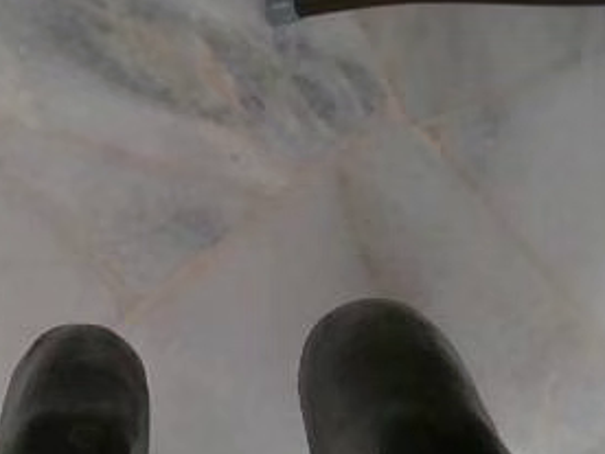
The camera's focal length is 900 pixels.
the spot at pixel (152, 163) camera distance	65.6cm.
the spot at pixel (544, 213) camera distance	72.6cm.
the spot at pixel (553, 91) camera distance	74.3cm.
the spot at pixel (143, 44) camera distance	66.9cm.
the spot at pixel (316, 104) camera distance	69.3cm.
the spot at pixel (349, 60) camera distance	70.5cm.
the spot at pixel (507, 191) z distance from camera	72.1cm.
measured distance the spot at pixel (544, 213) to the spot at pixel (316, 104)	19.7cm.
